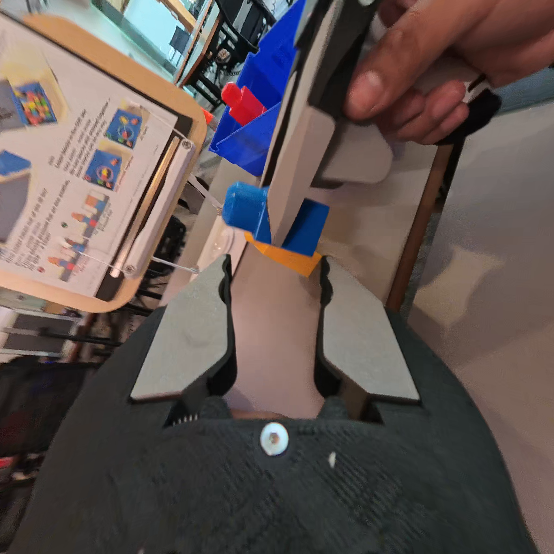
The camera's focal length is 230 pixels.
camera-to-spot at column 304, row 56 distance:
13.3 centimeters
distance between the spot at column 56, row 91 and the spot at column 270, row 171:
34.7 centimeters
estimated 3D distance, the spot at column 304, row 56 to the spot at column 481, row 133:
17.4 centimeters
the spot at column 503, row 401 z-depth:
14.1 centimeters
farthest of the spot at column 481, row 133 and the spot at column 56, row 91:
the spot at column 56, row 91
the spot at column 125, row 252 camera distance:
32.3 centimeters
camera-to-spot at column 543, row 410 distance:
13.0 centimeters
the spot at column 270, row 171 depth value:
15.0 centimeters
